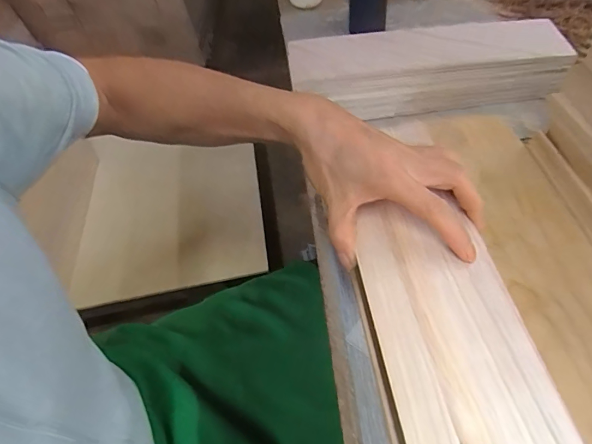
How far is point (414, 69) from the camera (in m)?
0.486
